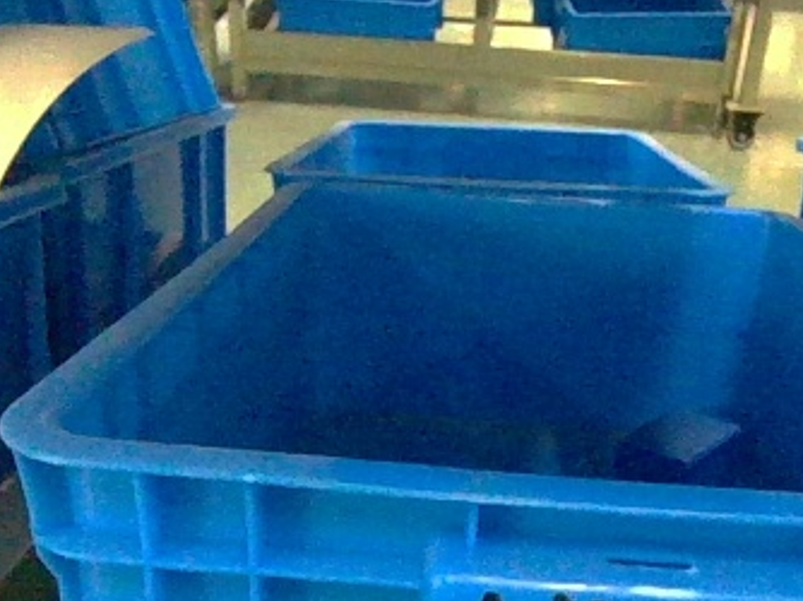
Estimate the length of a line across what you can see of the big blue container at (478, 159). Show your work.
Physical size ≈ 31.7 cm
Endpoints: (292, 153), (693, 167)
Size in pixels = √((693 - 292)² + (167 - 153)²) = 401 px
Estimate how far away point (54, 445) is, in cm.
22.3
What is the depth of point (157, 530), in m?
0.229
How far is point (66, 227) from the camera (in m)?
0.625
